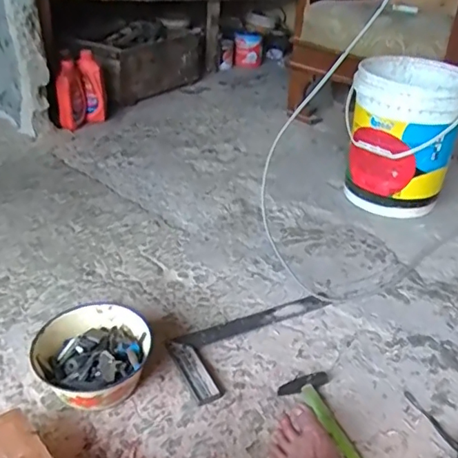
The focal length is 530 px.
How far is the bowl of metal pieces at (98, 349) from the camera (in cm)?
87.5
